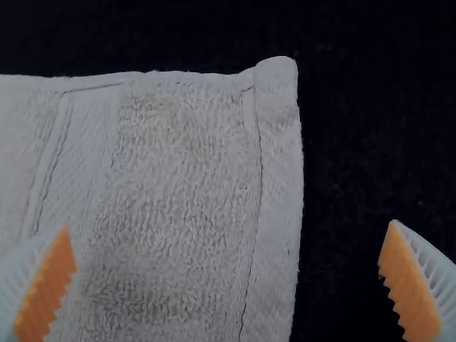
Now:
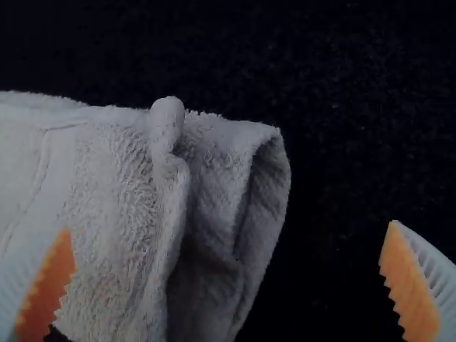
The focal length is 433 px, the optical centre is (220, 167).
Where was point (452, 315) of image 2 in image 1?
on the gripper
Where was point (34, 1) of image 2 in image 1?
out of view
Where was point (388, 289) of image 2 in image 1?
on the gripper
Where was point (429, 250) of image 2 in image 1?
on the gripper
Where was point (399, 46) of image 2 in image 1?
out of view
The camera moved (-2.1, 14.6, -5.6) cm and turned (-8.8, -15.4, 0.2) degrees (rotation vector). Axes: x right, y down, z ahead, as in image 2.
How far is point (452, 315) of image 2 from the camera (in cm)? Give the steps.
Match in image 1: it moves with the camera, so can't triangulate
Estimated depth ≈ 8.1 cm
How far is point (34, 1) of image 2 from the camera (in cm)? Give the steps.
Match in image 1: out of view, so can't triangulate
Estimated depth ≈ 25.4 cm
